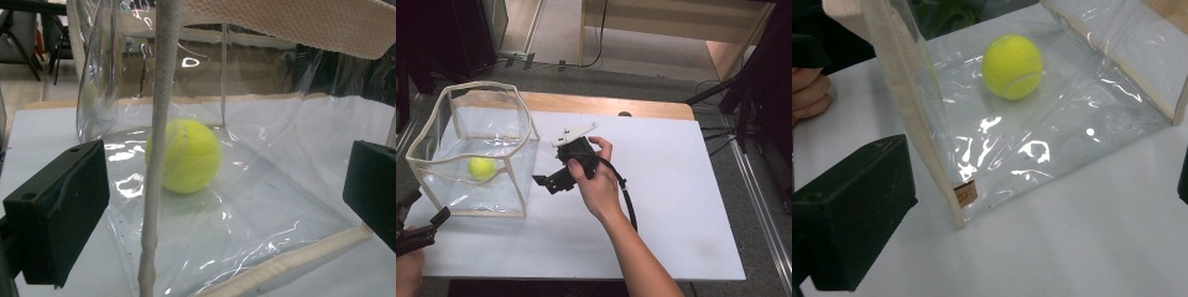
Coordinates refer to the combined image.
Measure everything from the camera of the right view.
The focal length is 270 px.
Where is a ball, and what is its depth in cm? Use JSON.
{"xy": [1013, 67], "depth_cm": 26.9}
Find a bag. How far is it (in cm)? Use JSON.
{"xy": [1043, 142], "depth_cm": 28.1}
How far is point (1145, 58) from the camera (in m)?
0.33
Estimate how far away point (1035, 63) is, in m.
0.28
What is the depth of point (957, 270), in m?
0.22
